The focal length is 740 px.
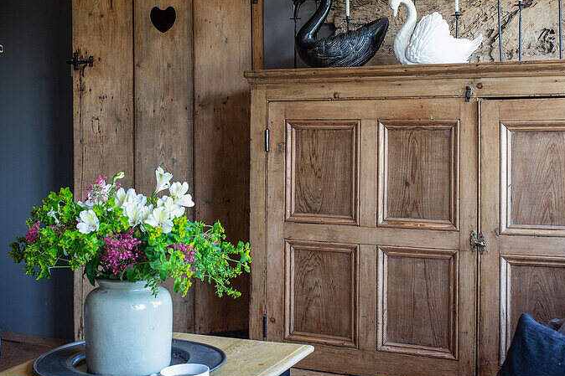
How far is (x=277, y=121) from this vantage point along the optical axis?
10.1 feet

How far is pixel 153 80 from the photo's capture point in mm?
3669

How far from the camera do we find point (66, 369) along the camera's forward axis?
1808 millimetres

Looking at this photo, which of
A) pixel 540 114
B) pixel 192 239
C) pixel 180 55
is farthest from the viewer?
pixel 180 55

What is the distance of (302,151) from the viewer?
3.06 metres

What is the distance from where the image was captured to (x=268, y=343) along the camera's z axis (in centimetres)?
210

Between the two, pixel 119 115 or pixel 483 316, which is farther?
pixel 119 115

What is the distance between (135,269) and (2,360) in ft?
8.37

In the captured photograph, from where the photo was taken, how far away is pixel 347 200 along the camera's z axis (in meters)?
3.00

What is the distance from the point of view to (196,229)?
1802mm

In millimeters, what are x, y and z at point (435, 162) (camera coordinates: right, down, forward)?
(580, -101, 2875)

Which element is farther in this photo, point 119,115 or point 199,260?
point 119,115

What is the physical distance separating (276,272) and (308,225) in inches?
9.3

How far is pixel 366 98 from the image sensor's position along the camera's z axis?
9.63ft

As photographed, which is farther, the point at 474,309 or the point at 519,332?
the point at 474,309

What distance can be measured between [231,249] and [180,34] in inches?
79.4

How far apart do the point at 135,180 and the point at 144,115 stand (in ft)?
1.11

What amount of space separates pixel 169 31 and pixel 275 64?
562mm

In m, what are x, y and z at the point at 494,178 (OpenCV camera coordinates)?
(0.77, -0.04, 2.79)

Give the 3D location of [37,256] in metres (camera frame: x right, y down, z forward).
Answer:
(-0.57, 0.16, 1.70)

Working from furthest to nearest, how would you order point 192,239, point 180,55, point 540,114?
point 180,55, point 540,114, point 192,239

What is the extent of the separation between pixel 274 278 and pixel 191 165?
2.84ft

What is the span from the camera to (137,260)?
1703 millimetres
